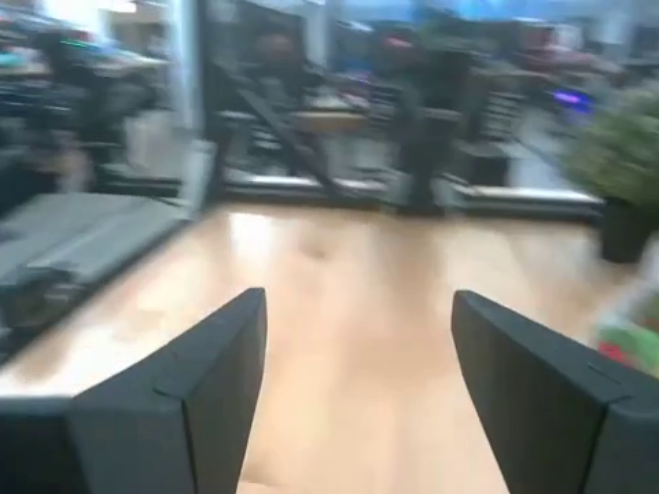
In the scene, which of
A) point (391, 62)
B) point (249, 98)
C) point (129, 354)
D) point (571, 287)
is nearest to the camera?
point (129, 354)

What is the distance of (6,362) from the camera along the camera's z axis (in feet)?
1.240

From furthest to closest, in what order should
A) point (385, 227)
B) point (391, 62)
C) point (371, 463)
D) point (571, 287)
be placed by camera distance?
point (385, 227) > point (391, 62) > point (571, 287) > point (371, 463)

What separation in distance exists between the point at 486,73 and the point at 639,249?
0.946ft

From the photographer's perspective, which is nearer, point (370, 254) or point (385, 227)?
point (370, 254)

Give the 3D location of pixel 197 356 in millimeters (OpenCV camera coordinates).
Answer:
(-21, 17, 70)

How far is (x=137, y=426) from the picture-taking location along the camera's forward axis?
1.87 inches

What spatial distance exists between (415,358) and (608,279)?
30.1 cm

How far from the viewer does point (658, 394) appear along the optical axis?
0.205ft

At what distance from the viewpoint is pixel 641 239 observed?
556 mm

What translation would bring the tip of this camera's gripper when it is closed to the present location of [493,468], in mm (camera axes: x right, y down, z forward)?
(100, 125, 181)

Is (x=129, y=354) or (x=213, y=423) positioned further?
(x=129, y=354)

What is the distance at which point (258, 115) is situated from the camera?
783 mm

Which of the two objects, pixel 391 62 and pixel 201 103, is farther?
pixel 201 103

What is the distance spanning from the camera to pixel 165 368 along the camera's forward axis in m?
0.065

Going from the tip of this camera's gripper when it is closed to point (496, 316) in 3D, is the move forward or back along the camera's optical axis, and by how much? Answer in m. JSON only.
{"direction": "back", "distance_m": 0.019}

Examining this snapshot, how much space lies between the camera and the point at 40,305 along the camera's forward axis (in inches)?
16.42

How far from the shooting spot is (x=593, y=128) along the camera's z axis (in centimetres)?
53.3

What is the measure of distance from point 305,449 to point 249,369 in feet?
0.772

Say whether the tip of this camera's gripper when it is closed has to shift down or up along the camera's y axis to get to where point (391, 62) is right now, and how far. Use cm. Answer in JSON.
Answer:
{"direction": "up", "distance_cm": 25.4}

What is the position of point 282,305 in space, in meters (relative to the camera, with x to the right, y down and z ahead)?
(-0.051, 0.062, 0.477)

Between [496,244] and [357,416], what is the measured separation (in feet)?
1.296

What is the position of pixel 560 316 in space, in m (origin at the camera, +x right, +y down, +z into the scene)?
(0.236, 0.071, 0.464)

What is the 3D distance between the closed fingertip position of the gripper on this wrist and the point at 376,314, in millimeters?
359

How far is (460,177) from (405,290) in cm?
33.0

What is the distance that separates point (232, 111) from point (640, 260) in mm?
647

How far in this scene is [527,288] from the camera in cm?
51.7
